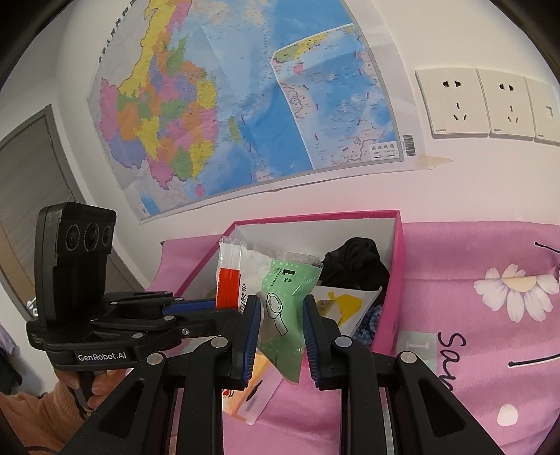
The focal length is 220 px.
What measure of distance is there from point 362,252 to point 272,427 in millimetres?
239

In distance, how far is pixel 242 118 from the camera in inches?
11.40

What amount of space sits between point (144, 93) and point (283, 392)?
622 millimetres

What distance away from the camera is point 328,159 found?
281 mm

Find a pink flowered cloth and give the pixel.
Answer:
[490, 350]

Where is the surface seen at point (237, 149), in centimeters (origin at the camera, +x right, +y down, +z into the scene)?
(-7.4, -16.4, 33.5)

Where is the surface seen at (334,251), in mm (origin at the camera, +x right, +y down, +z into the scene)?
(75, 8, 301)

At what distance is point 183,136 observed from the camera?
0.363 metres

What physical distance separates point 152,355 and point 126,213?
0.990 metres

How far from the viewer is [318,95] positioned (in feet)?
0.739

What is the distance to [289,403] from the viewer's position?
7.64 inches

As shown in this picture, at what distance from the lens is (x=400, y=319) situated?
0.225 m

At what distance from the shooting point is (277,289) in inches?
4.61

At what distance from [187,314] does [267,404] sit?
0.164 meters

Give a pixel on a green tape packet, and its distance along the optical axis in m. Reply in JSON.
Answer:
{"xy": [284, 315], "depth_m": 0.114}

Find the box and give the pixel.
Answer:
(399,266)

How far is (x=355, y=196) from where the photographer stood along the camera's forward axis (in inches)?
11.83

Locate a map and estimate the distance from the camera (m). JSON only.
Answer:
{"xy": [245, 105], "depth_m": 0.274}

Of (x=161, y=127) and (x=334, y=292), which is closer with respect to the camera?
(x=334, y=292)

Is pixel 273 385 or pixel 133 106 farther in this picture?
pixel 133 106
